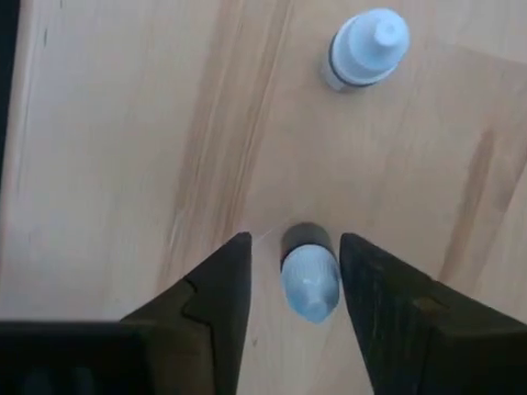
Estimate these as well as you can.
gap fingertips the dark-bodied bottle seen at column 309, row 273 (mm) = 12
